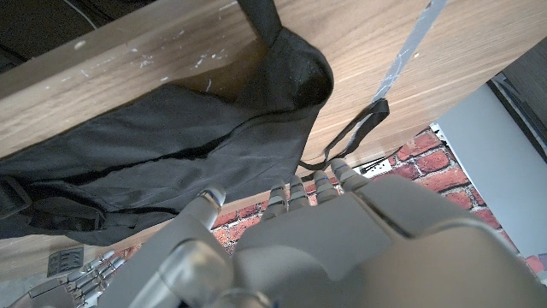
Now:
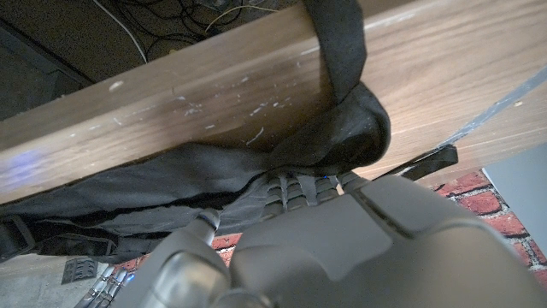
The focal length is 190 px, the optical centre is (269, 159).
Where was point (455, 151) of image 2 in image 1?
[386, 104]
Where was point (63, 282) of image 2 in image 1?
[49, 276]
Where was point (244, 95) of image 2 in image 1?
[185, 47]
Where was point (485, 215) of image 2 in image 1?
[438, 171]
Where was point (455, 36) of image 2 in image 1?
out of view
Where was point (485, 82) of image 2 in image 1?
[378, 35]
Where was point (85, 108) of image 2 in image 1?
[55, 64]
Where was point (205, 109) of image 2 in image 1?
[156, 61]
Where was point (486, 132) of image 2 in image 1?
[407, 85]
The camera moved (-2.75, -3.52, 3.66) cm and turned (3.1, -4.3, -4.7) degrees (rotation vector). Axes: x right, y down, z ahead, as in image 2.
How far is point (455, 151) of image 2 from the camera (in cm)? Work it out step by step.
Same point in image 1: (386, 104)
Lens distortion: small
Without the rotation = (386, 104) rotated by (-3.1, 4.3, 4.7) degrees = (409, 123)
Shift in x = 409 − 455 = -46 px
Pixels from centre = 409 − 269 = 140 px
Depth = (focal length × move right − pixels from centre × move ahead) / shift = (190 × (-2.75) − 140 × 3.66) / (-46) = (-522.5 − 512.4) / (-46) = -1034.9 / (-46) = 22.5 cm
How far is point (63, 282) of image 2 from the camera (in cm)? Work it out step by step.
Same point in image 1: (49, 276)
Lens distortion: small, but non-square pixels can throw off triangulation
Estimated depth ≈ 53.6 cm
